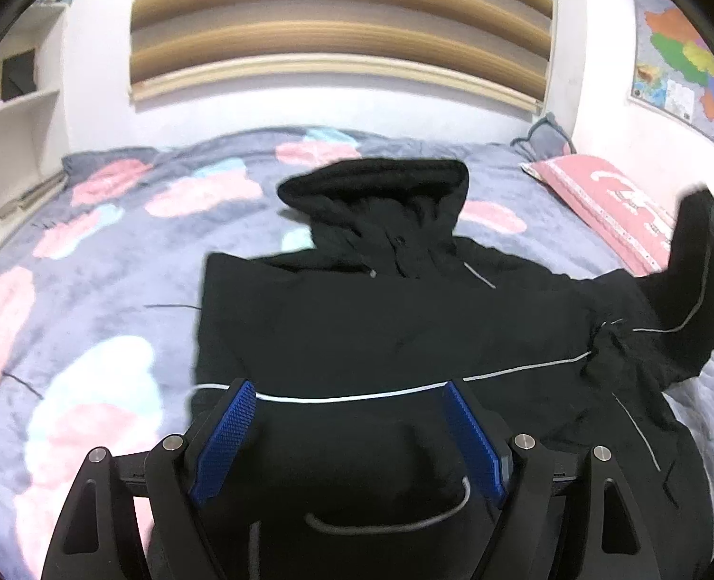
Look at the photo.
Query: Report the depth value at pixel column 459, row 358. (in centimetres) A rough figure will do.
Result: ~24 cm
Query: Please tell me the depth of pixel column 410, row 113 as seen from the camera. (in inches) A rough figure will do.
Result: ~32 in
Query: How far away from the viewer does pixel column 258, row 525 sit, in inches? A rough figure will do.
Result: ~5 in
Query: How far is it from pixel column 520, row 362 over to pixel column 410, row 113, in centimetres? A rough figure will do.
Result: ~85 cm
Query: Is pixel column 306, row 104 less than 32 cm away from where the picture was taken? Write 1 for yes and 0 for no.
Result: 0
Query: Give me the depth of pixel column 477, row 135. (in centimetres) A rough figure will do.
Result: ~88 cm
